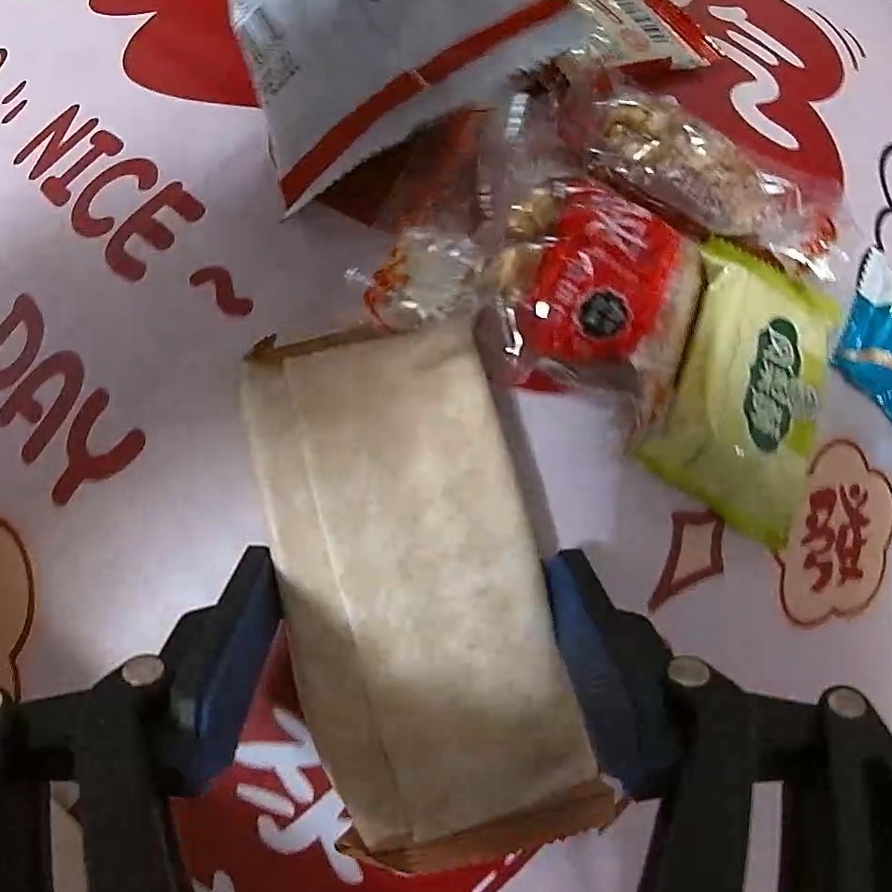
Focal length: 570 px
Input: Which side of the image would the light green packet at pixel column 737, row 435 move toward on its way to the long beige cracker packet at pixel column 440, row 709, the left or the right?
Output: left
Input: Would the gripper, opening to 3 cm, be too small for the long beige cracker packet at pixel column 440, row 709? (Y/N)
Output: Y
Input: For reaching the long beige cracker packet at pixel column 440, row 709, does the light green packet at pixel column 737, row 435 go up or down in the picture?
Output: down
